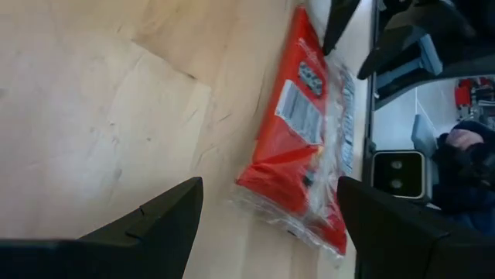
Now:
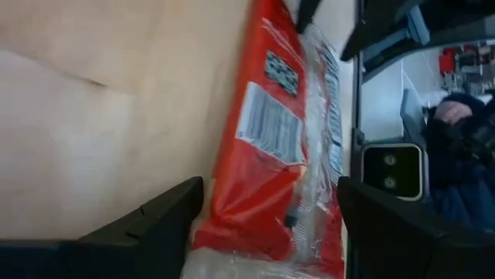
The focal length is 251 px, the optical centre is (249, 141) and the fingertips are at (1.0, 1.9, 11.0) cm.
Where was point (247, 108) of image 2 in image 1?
[283, 96]
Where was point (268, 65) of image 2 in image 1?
[301, 71]
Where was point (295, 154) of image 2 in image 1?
[315, 138]
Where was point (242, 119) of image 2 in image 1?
[280, 102]
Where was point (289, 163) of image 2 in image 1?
[310, 143]
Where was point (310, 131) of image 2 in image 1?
[328, 125]
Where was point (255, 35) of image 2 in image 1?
[293, 48]
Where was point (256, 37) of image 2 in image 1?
[293, 50]
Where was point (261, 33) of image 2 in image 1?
[297, 48]
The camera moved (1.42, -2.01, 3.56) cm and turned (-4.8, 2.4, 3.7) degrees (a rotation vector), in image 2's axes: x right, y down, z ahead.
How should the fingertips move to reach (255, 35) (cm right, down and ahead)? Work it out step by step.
Match in image 1: (293, 48)
Lens distortion: small
With the camera's turn undone = (293, 48) rotated by (4.8, -2.4, -3.7) degrees = (277, 21)
Parallax in x = 277 − 255 = 22 px
Pixels from centre = 277 − 249 = 28 px
Depth = (focal length × move right − pixels from centre × move ahead) / parallax = (251 × 1.42 − 28 × 3.56) / 22 = (356.42 − 99.68) / 22 = 256.74 / 22 = 11.7 cm
Right of the camera = (x − centre x) × depth / focal length = (255 − 249) × 11.7 / 251 = 0.3 cm
Down from the camera = (y − centre y) × depth / focal length = (35 − 141) × 11.7 / 251 = -4.9 cm
Offset = (right, down, depth) − fingertips = (0.3, -4.9, 11.7) − (1.0, 1.9, 11.0) = (-0.7, -6.8, 0.7) cm
Would closing now pinch that exact spot? no
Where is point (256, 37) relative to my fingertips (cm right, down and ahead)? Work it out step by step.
Match in image 1: (293, 50)
Lens distortion: small
With the camera's turn undone = (293, 50) rotated by (4.8, -2.4, -3.7) degrees = (277, 24)
Parallax in x = 277 − 256 = 21 px
Pixels from centre = 277 − 249 = 28 px
Depth = (focal length × move right − pixels from centre × move ahead) / parallax = (251 × 1.42 − 28 × 3.56) / 21 = (356.42 − 99.68) / 21 = 256.74 / 21 = 12.2 cm
Right of the camera = (x − centre x) × depth / focal length = (256 − 249) × 12.2 / 251 = 0.3 cm
Down from the camera = (y − centre y) × depth / focal length = (37 − 141) × 12.2 / 251 = -5.1 cm
Offset = (right, down, depth) − fingertips = (0.3, -5.1, 12.2) − (1.0, 1.9, 11.0) = (-0.7, -7.0, 1.2) cm
Would closing now pinch that exact spot? no
